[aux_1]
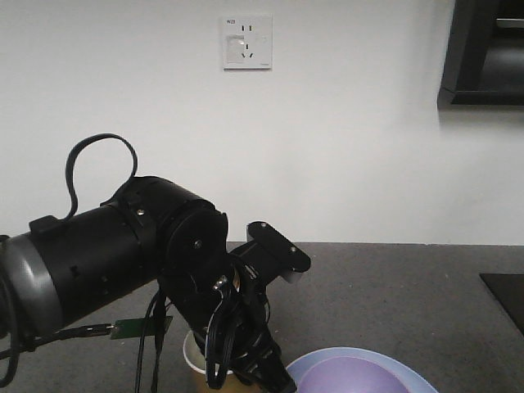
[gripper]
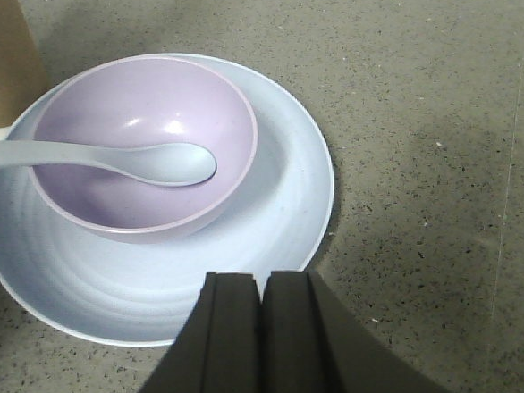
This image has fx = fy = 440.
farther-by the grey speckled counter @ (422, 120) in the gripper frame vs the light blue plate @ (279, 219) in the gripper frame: 6.8 cm
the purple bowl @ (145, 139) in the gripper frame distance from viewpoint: 31.8 cm
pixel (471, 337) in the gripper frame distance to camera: 27.2 cm
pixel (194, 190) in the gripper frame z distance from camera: 30.3 cm
